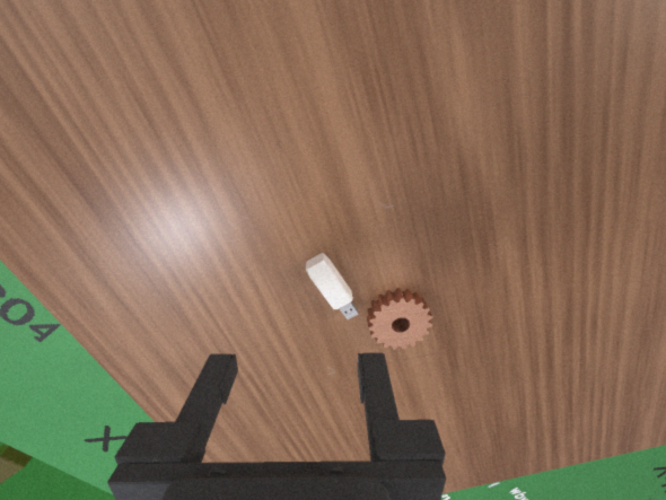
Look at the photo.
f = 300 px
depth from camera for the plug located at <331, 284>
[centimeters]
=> 17.3 cm
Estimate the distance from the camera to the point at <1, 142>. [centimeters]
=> 14.7 cm
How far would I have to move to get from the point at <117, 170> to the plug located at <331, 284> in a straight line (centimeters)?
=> 12.6 cm
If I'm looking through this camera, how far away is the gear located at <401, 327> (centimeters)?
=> 19.5 cm
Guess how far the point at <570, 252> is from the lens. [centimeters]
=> 18.4 cm
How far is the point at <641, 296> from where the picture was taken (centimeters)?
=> 20.0 cm
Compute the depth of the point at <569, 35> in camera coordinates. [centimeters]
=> 13.6 cm
